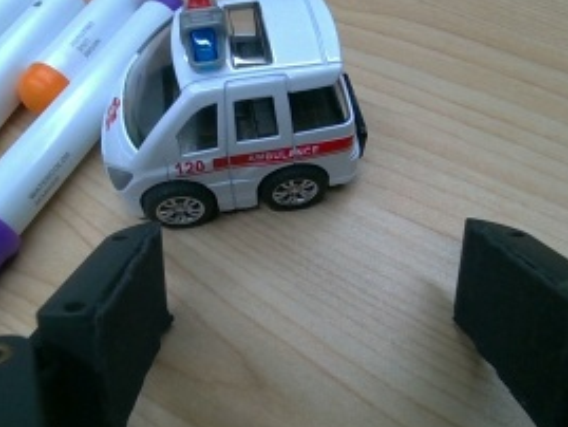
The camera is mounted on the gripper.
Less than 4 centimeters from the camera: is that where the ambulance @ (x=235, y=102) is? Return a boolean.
False

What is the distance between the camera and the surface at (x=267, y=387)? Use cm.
Approx. 9.5 centimeters.

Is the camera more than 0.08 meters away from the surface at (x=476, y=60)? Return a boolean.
True

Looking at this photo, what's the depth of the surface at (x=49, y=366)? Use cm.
Approx. 6.0 centimeters.

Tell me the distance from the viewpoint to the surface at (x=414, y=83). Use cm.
Approx. 14.2 centimeters.

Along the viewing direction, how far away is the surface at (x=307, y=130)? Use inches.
Approx. 3.8 inches.

